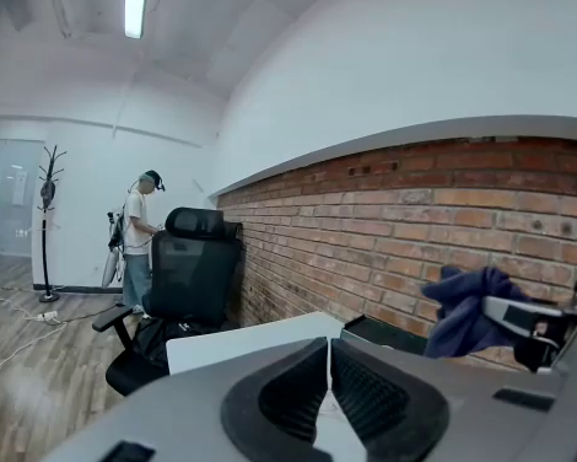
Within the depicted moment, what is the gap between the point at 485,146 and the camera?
1.062ft

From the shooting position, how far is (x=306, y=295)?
0.890 metres

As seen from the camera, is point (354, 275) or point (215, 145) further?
point (215, 145)

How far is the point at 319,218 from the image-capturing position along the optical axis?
877 millimetres

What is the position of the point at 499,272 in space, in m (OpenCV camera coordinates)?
(0.239, 0.044, 0.126)

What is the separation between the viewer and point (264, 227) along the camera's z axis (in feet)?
4.453

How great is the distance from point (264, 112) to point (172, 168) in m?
1.907

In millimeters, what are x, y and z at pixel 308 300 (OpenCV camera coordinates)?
(92, 342, 871)

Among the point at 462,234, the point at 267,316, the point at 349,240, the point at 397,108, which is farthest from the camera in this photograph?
the point at 267,316

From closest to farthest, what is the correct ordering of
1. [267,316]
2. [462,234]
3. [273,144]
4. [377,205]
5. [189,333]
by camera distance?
[462,234]
[377,205]
[189,333]
[273,144]
[267,316]

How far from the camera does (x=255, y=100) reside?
5.113 ft

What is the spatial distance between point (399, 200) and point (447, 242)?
0.700 feet

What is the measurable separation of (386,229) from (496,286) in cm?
47.7

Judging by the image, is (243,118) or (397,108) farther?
(243,118)

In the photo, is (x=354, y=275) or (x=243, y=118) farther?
(x=243, y=118)

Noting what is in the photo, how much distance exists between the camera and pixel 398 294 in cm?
50.9

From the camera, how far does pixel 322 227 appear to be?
85.5cm

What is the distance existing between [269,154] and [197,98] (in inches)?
98.85

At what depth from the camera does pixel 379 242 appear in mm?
595

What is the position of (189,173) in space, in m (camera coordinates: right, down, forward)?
(-1.478, -0.846, 2.668)

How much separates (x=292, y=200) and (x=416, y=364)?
105.7 centimetres

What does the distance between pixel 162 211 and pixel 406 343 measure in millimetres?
3044

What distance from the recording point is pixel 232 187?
1.847 metres
